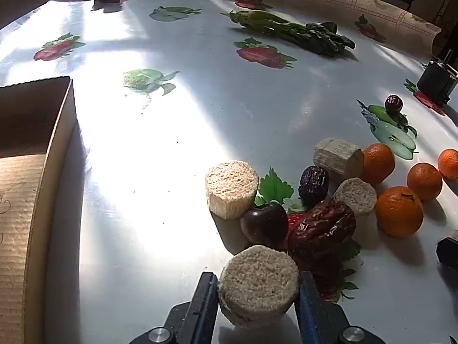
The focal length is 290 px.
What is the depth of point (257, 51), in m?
0.32
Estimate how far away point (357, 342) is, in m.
0.07
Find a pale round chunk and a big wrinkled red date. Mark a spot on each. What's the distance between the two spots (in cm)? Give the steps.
Pale round chunk: at (230, 182), depth ~ 15.5 cm
Big wrinkled red date: at (328, 224), depth ~ 15.0 cm
Offset across the image ~ 5.7 cm
Depth offset = 15.5 - 15.0 = 0.5 cm
Total distance = sqrt(offset across the image**2 + depth offset**2) = sqrt(5.7**2 + 0.5**2) = 5.7 cm
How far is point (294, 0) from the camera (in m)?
0.49
